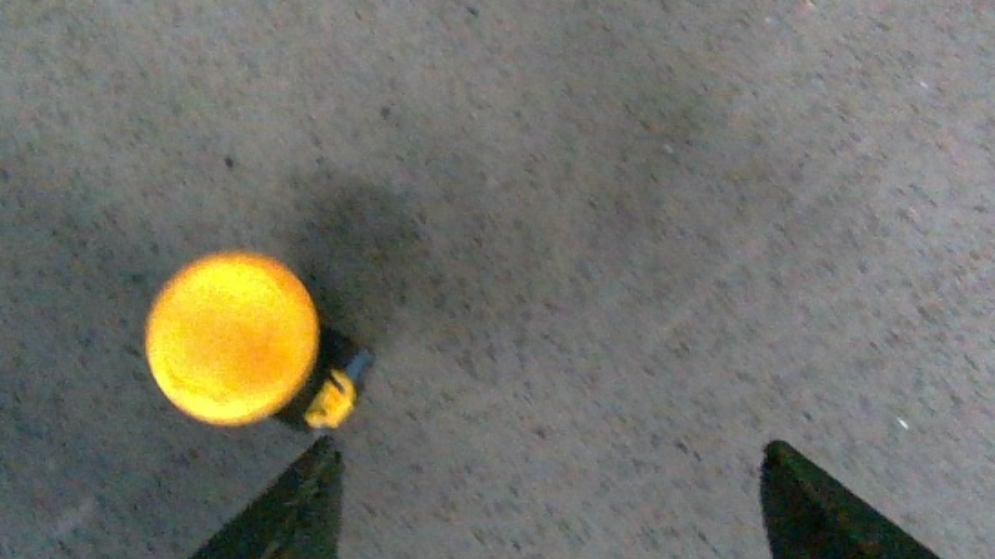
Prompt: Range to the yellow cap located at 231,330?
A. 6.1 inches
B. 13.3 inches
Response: A.

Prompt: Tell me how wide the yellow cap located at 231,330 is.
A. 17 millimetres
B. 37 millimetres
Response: B.

